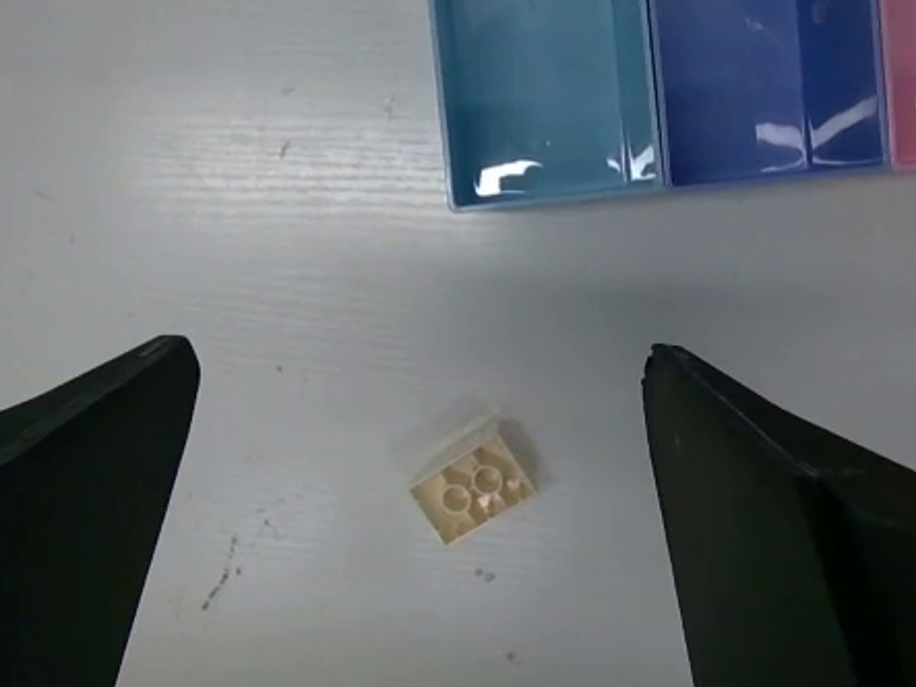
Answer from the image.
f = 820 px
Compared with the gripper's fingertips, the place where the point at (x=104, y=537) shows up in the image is lower.
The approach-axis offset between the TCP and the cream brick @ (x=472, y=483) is 0.07 m.
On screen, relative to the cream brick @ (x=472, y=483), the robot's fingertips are higher.
